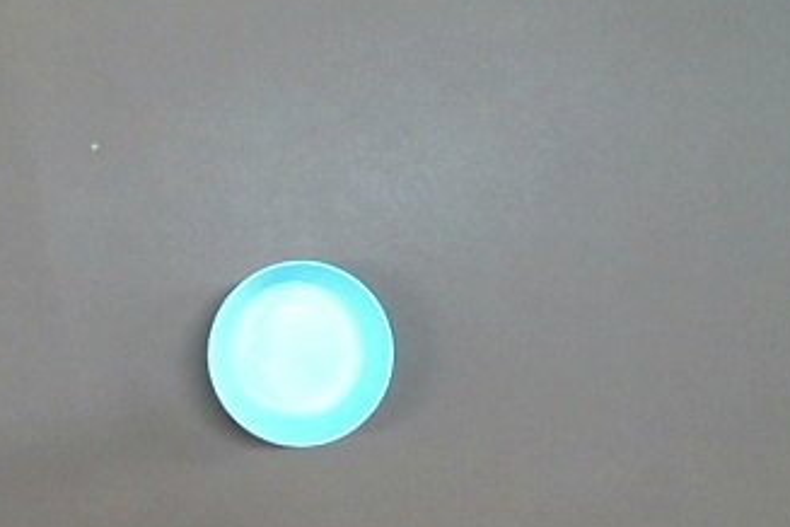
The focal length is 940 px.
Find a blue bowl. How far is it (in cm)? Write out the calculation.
Position in the image: (300, 346)
Opposite edges: (208, 354), (392, 354)
Size in pixels = 392 - 208 = 184 px
True size: about 12.1 cm
Depth = focal length * true size / size in pixels = 940 * 12.1 / 184 = 61.8 cm
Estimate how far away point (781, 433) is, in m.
0.677
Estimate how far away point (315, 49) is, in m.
0.620
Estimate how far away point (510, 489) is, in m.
0.668
